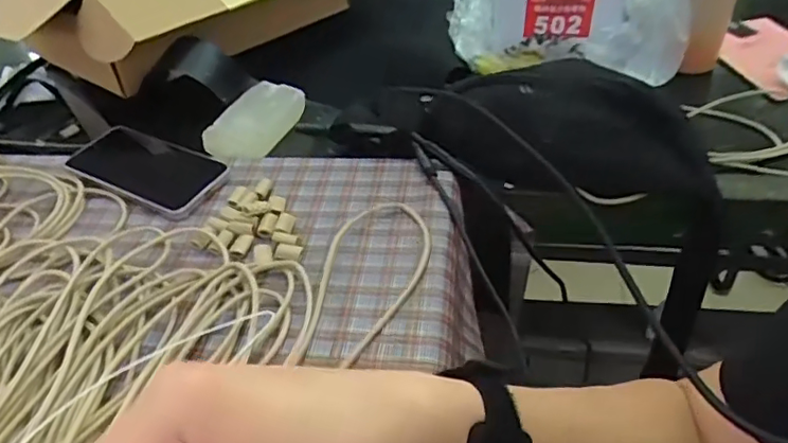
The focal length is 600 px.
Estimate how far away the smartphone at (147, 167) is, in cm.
55.5
